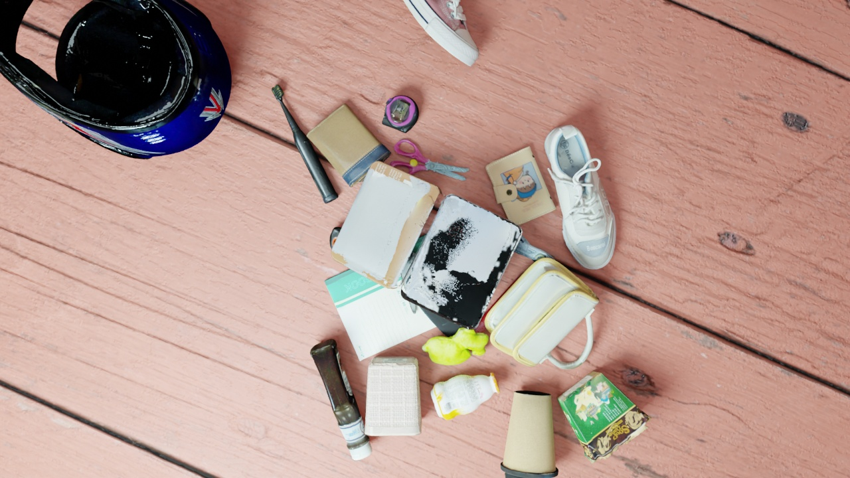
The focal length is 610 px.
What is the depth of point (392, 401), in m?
0.94
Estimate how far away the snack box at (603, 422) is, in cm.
98.0
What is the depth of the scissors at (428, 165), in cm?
101.7
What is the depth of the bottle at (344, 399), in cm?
99.3
